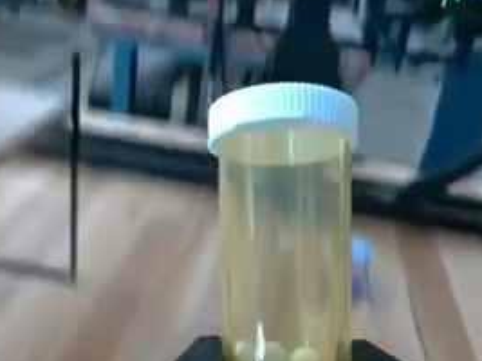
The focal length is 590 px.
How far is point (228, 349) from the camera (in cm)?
11.0
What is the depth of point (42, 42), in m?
4.219
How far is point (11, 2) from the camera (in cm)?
483.6
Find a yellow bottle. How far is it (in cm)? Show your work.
Pixel: (282, 298)
Endpoints: (225, 301), (349, 299)
Size in the image = √((349 − 225)² + (301 − 299)²) = 124 px
Actual size ≈ 2.4 cm
Distance from the camera = focal length × actual size / size in the image = 590 × 2.4 / 124 = 11.4 cm
